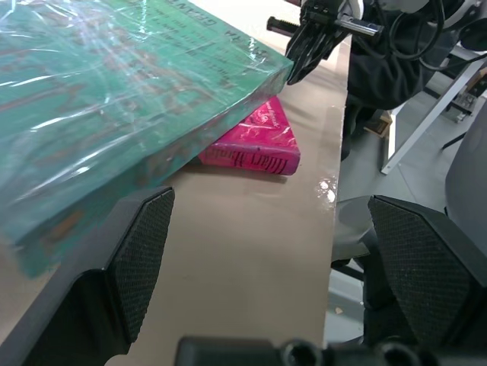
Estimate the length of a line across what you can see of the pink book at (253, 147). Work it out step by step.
Real span ≈ 4.3 cm
Edges: (236, 126), (273, 173)
Span in the image = √((273 - 236)² + (173 - 126)²) = 60 px
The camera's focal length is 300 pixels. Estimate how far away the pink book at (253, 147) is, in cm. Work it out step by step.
Depth = focal length · real span / span in the image = 300 · 4.3 / 60 = 21.5 cm
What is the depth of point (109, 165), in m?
0.130
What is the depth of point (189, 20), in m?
0.255
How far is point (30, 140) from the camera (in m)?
0.125
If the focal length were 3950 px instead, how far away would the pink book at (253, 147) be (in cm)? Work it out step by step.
Depth = focal length · real span / span in the image = 3950 · 4.3 / 60 = 283.1 cm
